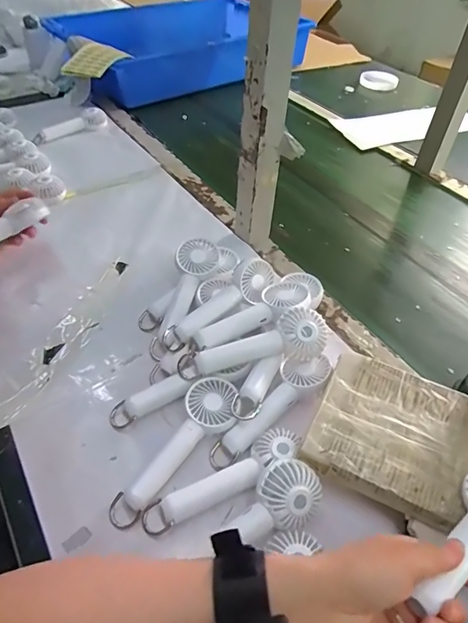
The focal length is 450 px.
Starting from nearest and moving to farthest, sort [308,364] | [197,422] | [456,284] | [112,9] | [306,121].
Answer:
[197,422] → [308,364] → [456,284] → [306,121] → [112,9]

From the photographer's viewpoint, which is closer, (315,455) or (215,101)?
(315,455)

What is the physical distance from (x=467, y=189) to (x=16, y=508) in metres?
0.878

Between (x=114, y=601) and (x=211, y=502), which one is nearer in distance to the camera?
(x=114, y=601)

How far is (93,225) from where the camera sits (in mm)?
711

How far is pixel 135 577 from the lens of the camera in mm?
312

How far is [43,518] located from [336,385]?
0.975 feet

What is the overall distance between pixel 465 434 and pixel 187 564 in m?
0.272

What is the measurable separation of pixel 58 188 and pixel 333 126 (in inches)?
24.33

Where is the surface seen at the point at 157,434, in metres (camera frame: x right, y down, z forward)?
(-0.079, 0.125, 0.459)

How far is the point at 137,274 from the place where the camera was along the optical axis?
0.631 m

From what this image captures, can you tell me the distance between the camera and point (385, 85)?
1.208m

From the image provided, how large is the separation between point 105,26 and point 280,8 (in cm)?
94.8

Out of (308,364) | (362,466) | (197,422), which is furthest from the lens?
(308,364)

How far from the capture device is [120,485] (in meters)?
0.427

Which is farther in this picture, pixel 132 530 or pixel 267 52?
pixel 267 52

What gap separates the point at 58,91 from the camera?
1.050 metres

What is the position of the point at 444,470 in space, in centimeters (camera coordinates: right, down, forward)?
(18.3, 13.8, 39.4)

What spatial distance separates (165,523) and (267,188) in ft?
1.434

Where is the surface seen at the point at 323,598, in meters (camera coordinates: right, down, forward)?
(0.057, 0.182, 0.289)

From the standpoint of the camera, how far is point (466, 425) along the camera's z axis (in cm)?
42.3

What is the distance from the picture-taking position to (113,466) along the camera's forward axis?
43.9 centimetres

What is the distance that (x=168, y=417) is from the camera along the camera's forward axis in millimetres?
472
